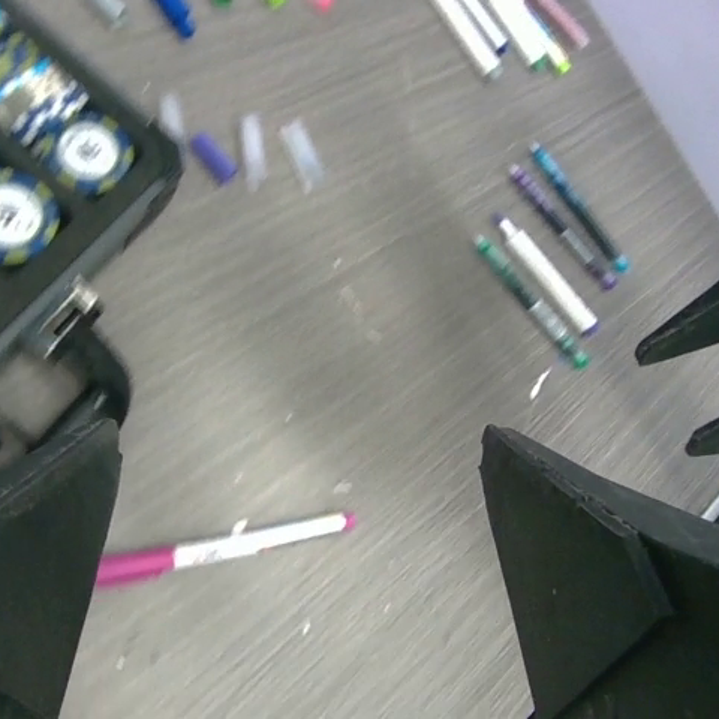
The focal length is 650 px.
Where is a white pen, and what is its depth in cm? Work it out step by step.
Position in the image: (563, 295)
Edges: (496, 216), (592, 331)
Size in pixels = √((592 − 496)² + (331 − 216)²) = 150 px
Real size ≈ 10.7 cm
Distance = focal length × real size / size in pixels = 650 × 10.7 / 150 = 46.4 cm
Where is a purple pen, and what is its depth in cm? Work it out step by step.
Position in the image: (523, 180)
Edges: (510, 166), (611, 286)
Size in pixels = √((611 − 510)² + (286 − 166)²) = 157 px
Real size ≈ 11.9 cm
Distance = focal length × real size / size in pixels = 650 × 11.9 / 157 = 49.3 cm
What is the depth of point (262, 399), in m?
0.362
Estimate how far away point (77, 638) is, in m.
0.125
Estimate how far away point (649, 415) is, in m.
0.478
